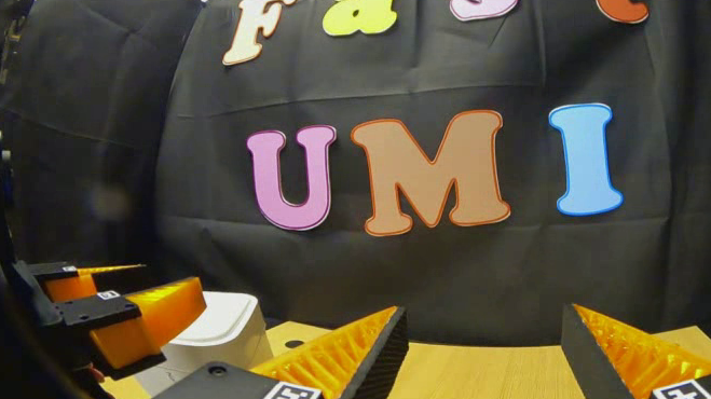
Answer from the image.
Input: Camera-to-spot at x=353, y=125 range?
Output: about 0.894 metres
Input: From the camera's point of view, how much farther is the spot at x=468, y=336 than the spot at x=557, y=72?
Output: about 0.118 metres
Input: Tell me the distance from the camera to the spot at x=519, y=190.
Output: about 0.734 metres
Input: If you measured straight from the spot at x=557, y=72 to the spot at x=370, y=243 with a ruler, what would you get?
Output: about 0.660 metres
